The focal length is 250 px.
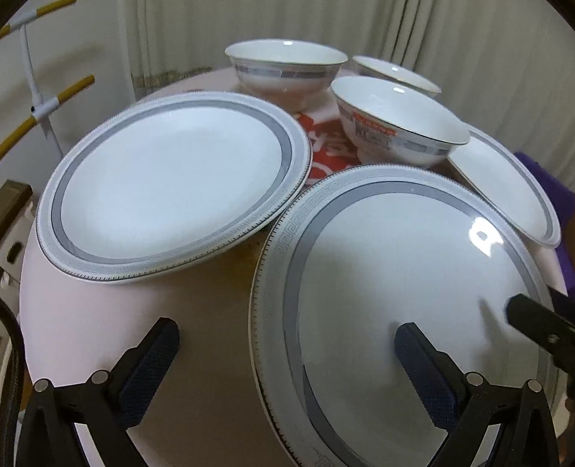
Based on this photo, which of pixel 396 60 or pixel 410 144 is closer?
pixel 410 144

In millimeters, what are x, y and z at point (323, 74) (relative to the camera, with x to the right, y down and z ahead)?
(34, -148, 209)

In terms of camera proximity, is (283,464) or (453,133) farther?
(453,133)

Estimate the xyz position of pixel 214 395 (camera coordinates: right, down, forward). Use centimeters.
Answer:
(-3.4, 7.4, 10.0)

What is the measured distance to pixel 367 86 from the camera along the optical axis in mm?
212

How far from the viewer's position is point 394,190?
15.4 centimetres

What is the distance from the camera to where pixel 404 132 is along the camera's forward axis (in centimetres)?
15.1

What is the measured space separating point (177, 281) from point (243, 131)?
0.425ft

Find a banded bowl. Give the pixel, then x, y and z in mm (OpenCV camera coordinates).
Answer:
(286,68), at (0, -143, 193)

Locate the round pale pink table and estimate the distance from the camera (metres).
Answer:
[82, 321], 0.110 metres

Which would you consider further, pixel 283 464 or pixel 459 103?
pixel 459 103

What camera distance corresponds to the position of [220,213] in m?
0.157

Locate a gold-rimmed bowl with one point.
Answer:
[396,73]

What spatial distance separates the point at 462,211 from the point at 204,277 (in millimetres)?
177

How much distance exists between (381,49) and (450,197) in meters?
1.200

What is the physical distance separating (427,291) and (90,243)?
0.680 ft

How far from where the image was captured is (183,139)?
199 millimetres

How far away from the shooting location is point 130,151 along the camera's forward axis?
18.3 centimetres

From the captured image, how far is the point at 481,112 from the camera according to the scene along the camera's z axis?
3.298ft

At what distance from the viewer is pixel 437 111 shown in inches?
7.81
